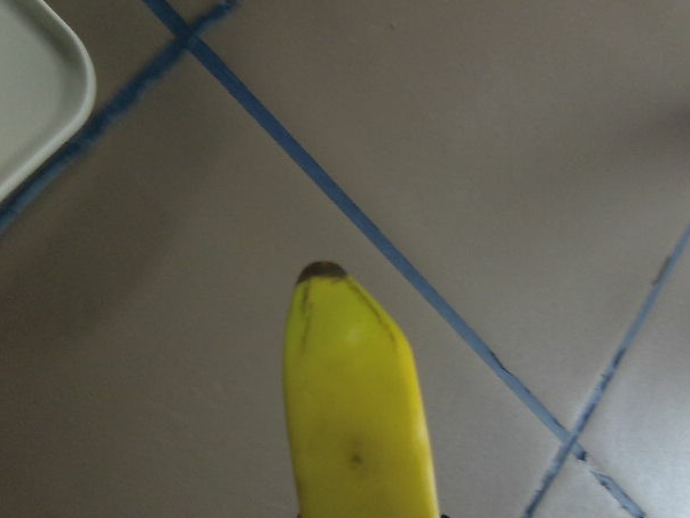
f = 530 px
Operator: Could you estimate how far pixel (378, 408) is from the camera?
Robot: 12.4 cm
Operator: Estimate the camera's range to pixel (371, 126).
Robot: 33.4 cm
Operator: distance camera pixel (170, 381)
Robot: 28.7 cm
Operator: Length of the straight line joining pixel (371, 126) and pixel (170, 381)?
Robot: 19.2 cm
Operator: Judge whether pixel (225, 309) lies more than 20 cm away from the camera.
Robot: yes
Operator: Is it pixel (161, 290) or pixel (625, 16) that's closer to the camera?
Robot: pixel (161, 290)
